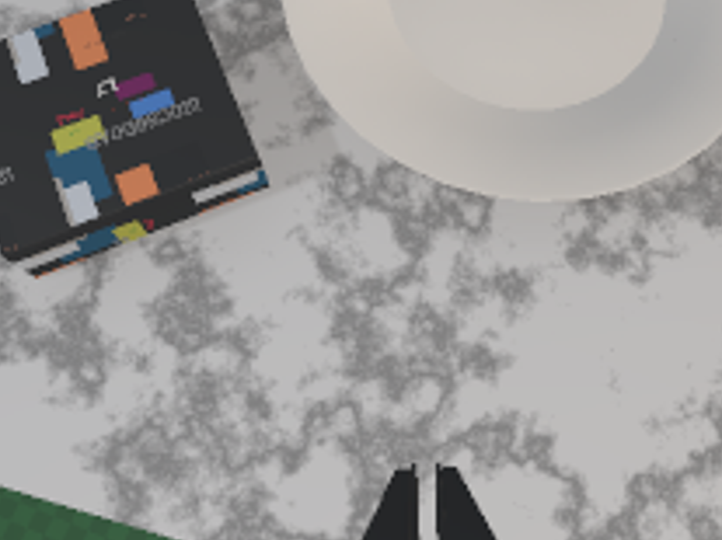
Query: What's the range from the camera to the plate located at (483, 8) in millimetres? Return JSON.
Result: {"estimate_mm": 397}
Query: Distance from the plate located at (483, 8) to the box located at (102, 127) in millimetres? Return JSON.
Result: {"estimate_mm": 176}
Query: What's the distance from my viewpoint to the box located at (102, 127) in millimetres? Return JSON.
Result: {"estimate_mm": 353}
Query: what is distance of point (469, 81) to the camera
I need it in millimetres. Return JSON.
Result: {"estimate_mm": 388}
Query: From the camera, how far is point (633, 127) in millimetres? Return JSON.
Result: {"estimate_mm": 372}
